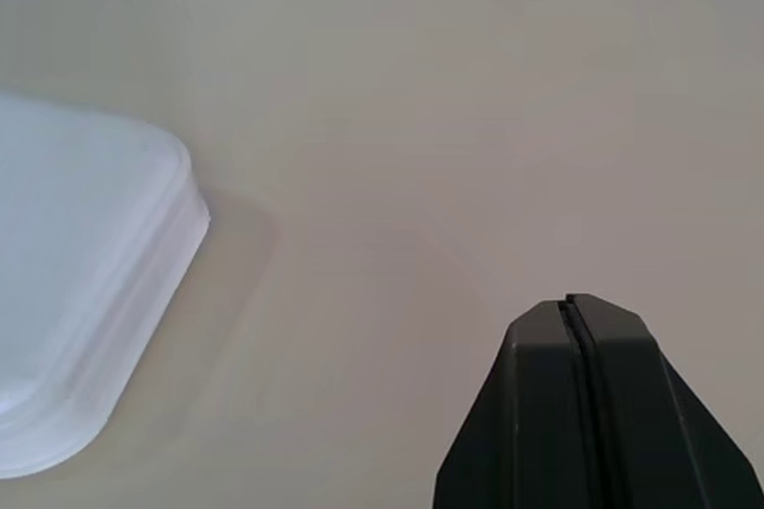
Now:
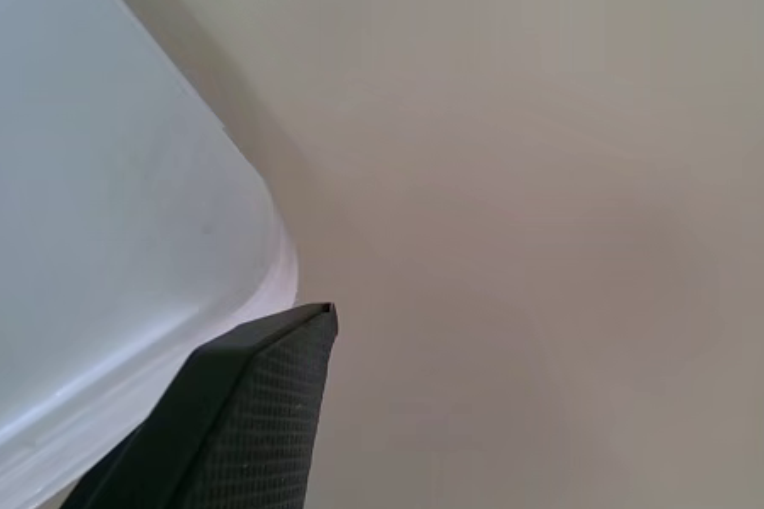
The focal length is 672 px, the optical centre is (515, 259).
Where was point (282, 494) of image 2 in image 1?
on the gripper
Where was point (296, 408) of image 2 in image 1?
on the gripper
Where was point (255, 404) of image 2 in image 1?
on the gripper
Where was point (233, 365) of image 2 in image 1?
on the gripper
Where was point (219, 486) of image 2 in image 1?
on the gripper
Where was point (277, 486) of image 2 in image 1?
on the gripper
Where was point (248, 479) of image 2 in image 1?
on the gripper
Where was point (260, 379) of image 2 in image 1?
on the gripper
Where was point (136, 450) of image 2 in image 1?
on the gripper
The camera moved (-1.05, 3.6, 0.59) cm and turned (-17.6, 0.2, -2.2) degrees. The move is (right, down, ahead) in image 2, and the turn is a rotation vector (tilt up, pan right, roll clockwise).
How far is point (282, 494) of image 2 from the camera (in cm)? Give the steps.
Match in image 1: it moves with the camera, so can't triangulate
Depth by eye: about 7.9 cm
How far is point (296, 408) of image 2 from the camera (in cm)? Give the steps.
Match in image 1: it moves with the camera, so can't triangulate
Depth by eye: about 8.4 cm
